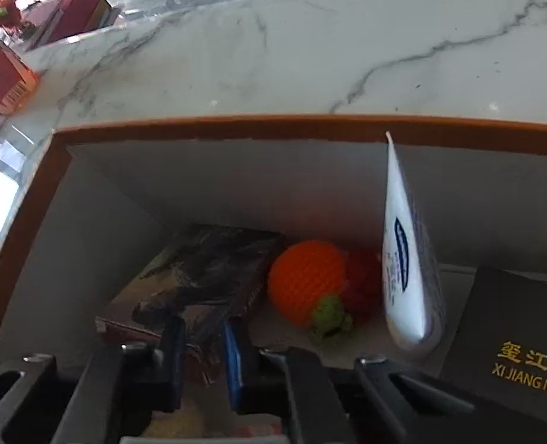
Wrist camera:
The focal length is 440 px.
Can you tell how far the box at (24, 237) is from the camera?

about 172 millimetres

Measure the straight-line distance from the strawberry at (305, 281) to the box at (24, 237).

about 125 millimetres

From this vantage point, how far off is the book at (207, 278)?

about 204 millimetres

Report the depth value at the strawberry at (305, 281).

about 194 millimetres

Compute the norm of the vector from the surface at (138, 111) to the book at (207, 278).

about 200 millimetres

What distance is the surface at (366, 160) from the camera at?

about 140 millimetres

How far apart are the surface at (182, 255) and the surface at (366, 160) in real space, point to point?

about 115 millimetres

